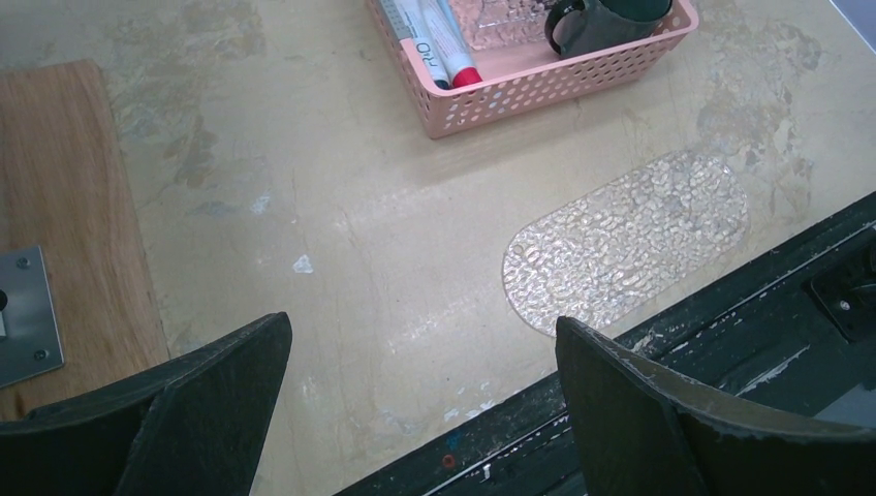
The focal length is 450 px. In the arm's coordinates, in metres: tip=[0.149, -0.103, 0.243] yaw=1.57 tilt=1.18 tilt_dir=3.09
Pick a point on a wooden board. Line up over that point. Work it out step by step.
Wooden board: pixel (68, 214)
Spot straight below the gripper: (398, 372)
Error right in the picture ≈ -0.275 m
Error up in the picture ≈ 0.119 m
Picture right, in the arm's axes = (cos(yaw), sin(yaw)) = (cos(1.57), sin(1.57)) = (0.001, 1.000)
Picture up, in the arm's axes = (-sin(yaw), cos(yaw)) = (-1.000, 0.001)
Move = error right × picture right + error up × picture up = -0.275 × (0.001, 1.000) + 0.119 × (-1.000, 0.001) = (-0.119, -0.275) m
Goal = tip + move = (0.149, -0.103) + (-0.119, -0.275) = (0.030, -0.378) m
Length of the move = √((-0.119)² + (-0.275)²) = 0.300 m
Already lined up (within 0.02 m)? 0.300 ≥ 0.02, so no
